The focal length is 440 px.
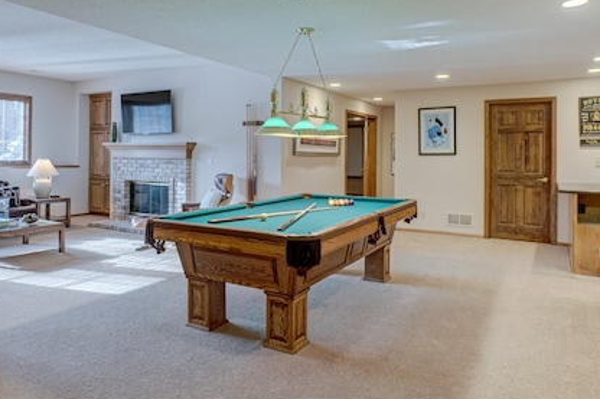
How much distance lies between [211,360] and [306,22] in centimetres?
258

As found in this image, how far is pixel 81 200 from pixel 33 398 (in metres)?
7.23

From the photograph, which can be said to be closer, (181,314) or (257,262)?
(257,262)

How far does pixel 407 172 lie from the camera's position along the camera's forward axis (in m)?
7.06

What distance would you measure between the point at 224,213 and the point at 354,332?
1.35 m

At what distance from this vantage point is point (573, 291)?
150 inches

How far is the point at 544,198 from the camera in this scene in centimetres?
601

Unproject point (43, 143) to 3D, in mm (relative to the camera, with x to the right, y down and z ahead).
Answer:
(-4566, -1026, 8340)

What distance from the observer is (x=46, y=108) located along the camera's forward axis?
8.38 meters

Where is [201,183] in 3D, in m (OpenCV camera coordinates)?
(-1.54, -0.26, 7.15)

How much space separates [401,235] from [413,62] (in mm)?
2800

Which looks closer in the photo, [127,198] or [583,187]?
[583,187]

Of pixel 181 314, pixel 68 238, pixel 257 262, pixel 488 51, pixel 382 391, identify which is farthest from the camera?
pixel 68 238

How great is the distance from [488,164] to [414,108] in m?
1.46

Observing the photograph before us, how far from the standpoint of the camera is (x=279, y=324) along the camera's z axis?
9.29ft

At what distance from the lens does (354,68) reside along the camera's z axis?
5337mm

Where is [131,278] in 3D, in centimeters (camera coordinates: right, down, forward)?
(-164, 77, 455)

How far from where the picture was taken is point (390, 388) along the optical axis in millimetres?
2327

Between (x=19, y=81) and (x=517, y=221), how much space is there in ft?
27.9

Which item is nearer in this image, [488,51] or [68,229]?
[488,51]

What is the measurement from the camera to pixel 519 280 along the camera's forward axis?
4225 millimetres

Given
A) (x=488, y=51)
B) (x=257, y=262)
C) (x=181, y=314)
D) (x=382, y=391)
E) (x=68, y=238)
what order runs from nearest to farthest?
(x=382, y=391) < (x=257, y=262) < (x=181, y=314) < (x=488, y=51) < (x=68, y=238)

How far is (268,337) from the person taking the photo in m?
2.88
